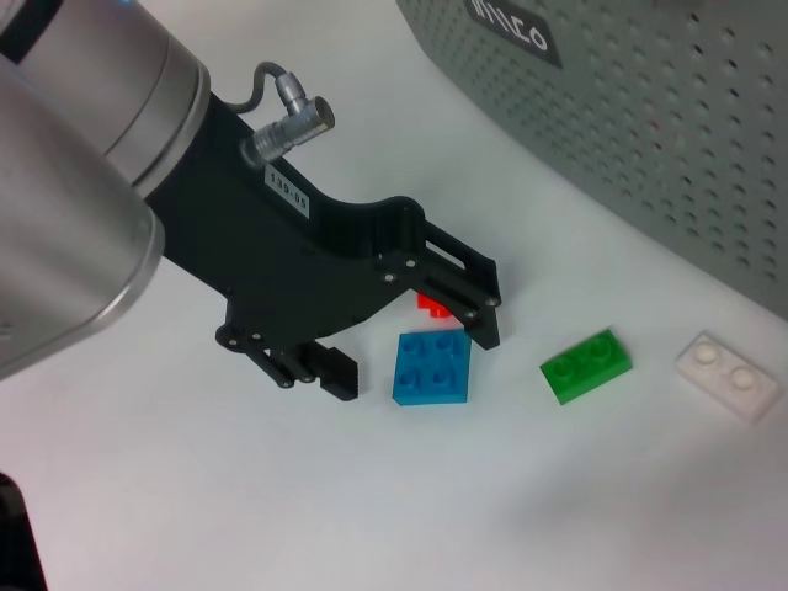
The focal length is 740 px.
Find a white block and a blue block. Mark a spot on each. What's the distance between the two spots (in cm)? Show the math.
White block: pixel (707, 363), depth: about 27.2 cm
Blue block: pixel (434, 360), depth: about 31.8 cm
Difference across the image: about 9.7 cm
Depth difference = 31.8 - 27.2 = 4.6 cm
Straight-line distance = sqrt(difference across the image^2 + depth difference^2) = sqrt(9.7^2 + 4.6^2) = 10.7 cm
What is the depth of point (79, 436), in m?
0.397
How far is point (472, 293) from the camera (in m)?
0.284
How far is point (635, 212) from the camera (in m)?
0.291
